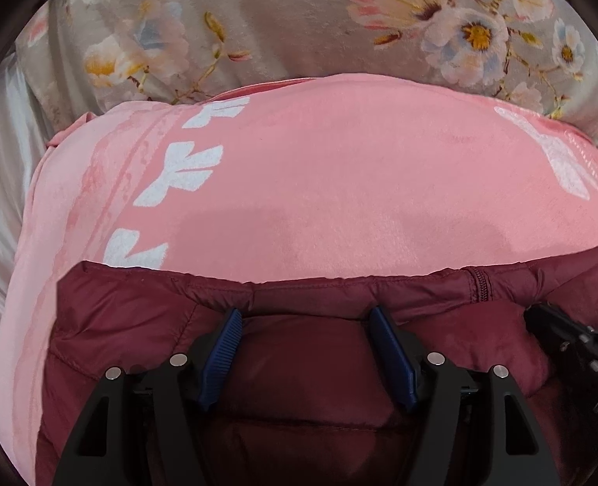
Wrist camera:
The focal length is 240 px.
**What depth would a depth sensor at the camera report for the point at <140, 249>?
[1] 18.4 cm
[2] 26.1 cm**
1

**What's the depth of the point at <288, 178> in this frame?
[1] 13.1 cm
[2] 38.0 cm
[3] 64.7 cm
[4] 22.3 cm**
4

**Who is nearer to the camera, the point at <453, 296> or the point at <364, 108>?
[1] the point at <364, 108>
[2] the point at <453, 296>**
2

**What's the depth to the point at <450, 148>?
[1] 12.5 cm
[2] 22.6 cm**
2

